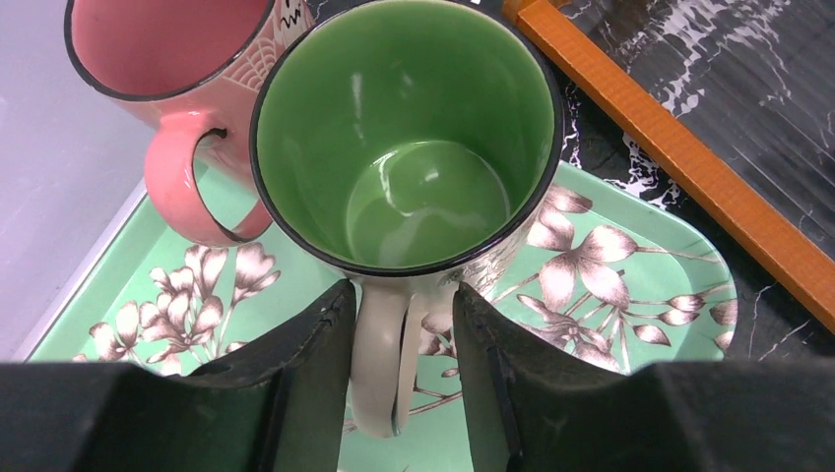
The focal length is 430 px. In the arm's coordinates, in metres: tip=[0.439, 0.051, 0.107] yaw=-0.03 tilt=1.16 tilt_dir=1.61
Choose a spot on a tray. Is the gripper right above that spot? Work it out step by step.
Tray: pixel (169, 289)
Spot straight below the gripper: (403, 290)
Offset right in the image ~ -0.157 m
Offset up in the image ~ 0.016 m
Image right, in the arm's axes = (cos(yaw), sin(yaw)) = (cos(-0.03), sin(-0.03)) = (1.000, -0.030)
Image up, in the arm's axes = (-sin(yaw), cos(yaw)) = (0.030, 1.000)
Move = offset right * image right + offset up * image up = -0.157 * (1.000, -0.030) + 0.016 * (0.030, 1.000) = (-0.157, 0.021) m
Goal = tip + move = (0.439, 0.051) + (-0.157, 0.021) = (0.282, 0.072) m
Distance to move = sqrt((-0.157)**2 + 0.021**2) = 0.158 m
Lined up (within 0.02 m)? 0.158 >= 0.02, so no
